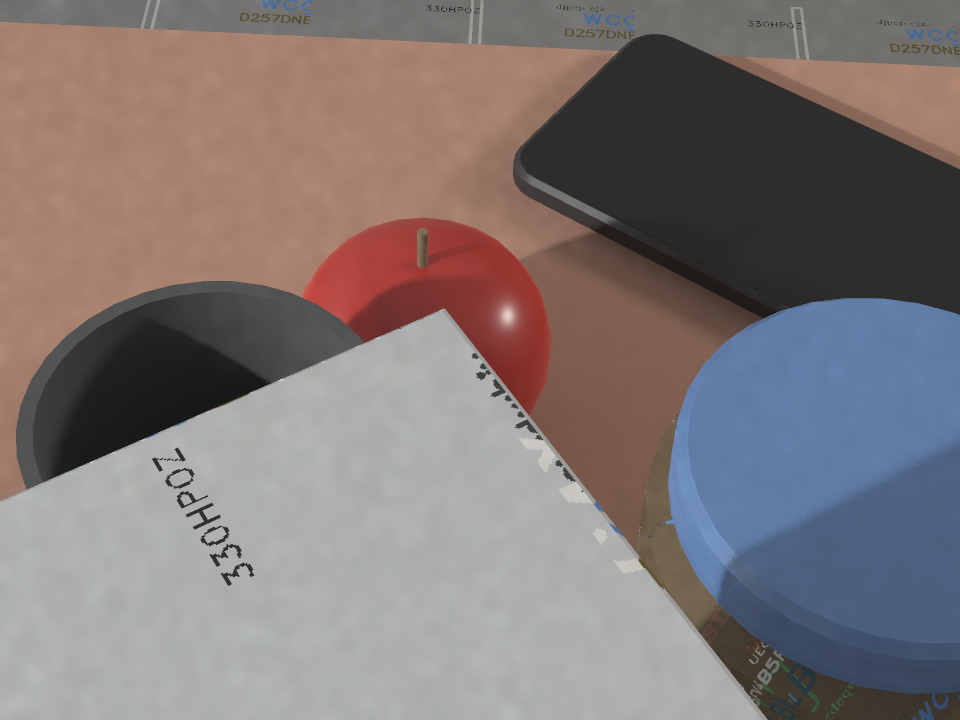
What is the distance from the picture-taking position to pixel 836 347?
0.322m

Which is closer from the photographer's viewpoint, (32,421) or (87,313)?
(32,421)

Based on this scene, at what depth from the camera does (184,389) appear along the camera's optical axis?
14.14 inches

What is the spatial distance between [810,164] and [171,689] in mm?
348

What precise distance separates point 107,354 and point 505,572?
182 mm

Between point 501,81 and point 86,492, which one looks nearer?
point 86,492

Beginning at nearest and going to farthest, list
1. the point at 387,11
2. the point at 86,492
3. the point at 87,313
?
the point at 86,492 < the point at 87,313 < the point at 387,11

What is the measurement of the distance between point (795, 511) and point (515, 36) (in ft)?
5.236

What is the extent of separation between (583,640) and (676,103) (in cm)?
34.3

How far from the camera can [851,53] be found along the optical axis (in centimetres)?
184.7

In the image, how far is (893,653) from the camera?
0.282 m

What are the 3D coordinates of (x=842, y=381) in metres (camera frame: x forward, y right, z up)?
(0.317, 0.066, -0.004)

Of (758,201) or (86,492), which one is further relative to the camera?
(758,201)

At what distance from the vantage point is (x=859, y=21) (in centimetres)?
188.2

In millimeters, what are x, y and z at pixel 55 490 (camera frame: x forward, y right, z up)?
(180, -44, -14)

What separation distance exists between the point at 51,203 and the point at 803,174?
20.7 centimetres

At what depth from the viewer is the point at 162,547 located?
0.577 feet

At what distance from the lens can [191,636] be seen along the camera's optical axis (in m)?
0.169

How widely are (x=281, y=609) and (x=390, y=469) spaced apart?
2.0cm

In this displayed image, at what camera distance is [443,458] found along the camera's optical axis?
0.184m

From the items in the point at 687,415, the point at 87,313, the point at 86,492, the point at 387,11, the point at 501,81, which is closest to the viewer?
the point at 86,492

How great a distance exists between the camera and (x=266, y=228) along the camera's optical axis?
47.0cm

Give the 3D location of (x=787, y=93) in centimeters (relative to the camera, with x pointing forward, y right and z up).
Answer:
(49.9, 8.9, 7.7)
